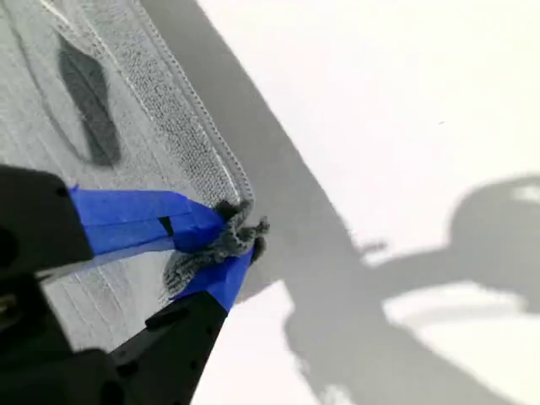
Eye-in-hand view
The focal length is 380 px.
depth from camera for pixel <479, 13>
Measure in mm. About 137 millimeters
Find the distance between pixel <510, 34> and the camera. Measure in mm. About 136 millimeters
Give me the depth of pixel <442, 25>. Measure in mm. About 142 millimeters
